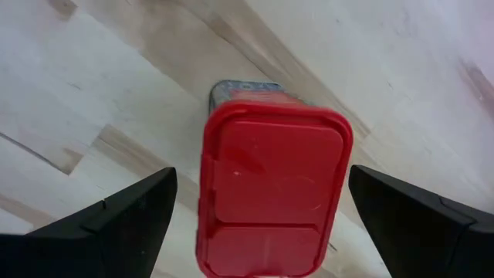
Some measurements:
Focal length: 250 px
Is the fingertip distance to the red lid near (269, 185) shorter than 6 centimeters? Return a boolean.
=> true
